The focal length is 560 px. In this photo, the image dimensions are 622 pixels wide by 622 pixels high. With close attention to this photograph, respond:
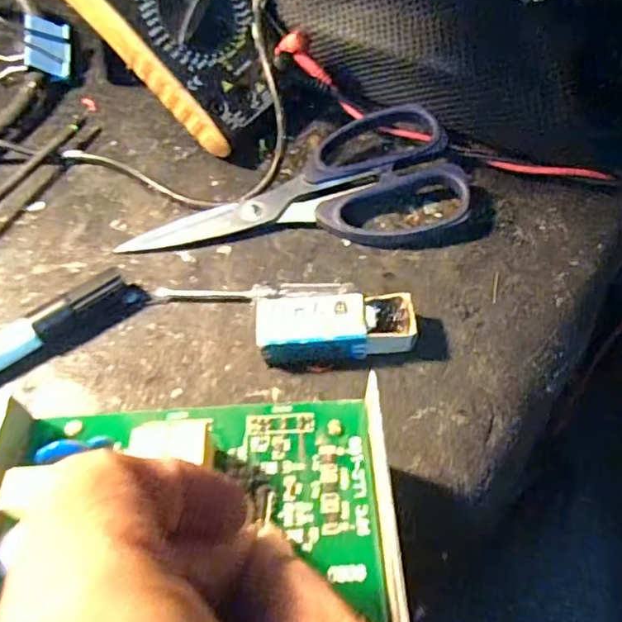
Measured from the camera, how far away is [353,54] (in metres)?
0.30

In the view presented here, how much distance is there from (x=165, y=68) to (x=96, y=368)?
155mm

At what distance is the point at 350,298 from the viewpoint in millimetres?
248

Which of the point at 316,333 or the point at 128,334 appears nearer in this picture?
the point at 316,333

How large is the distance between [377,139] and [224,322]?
0.14 metres

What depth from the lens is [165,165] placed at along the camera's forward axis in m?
0.32

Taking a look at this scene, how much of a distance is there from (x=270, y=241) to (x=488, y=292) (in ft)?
0.36

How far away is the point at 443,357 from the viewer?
253 millimetres

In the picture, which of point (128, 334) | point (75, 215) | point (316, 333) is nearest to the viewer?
point (316, 333)

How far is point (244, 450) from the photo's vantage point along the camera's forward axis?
0.18m

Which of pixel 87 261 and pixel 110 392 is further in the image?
pixel 87 261

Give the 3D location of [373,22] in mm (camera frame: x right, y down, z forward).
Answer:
(34, -157, 291)

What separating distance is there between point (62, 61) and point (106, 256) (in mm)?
159

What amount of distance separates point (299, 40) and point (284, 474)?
227mm

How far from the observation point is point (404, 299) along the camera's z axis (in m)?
0.25

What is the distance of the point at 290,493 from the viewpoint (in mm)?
172

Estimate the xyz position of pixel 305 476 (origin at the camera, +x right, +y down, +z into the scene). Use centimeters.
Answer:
(-0.1, 4.9, 17.4)

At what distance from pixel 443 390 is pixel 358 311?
4.9 cm

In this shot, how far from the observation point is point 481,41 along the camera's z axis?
0.28 m

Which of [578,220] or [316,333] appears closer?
[316,333]

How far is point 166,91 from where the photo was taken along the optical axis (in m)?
0.29

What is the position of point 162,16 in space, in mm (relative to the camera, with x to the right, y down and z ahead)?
(-78, -154, 280)

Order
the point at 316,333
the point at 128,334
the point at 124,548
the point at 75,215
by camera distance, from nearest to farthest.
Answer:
the point at 124,548 < the point at 316,333 < the point at 128,334 < the point at 75,215
